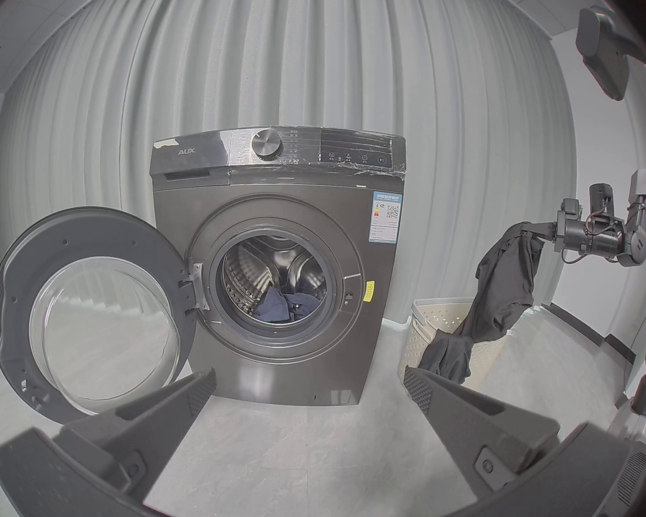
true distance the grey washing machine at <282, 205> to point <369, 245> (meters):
0.213
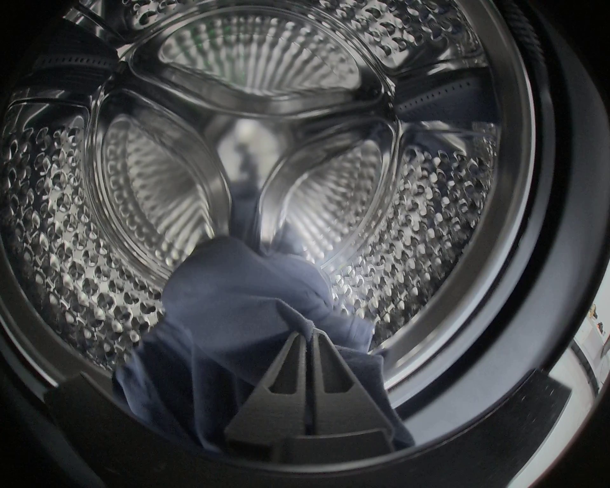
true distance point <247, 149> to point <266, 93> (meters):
0.074
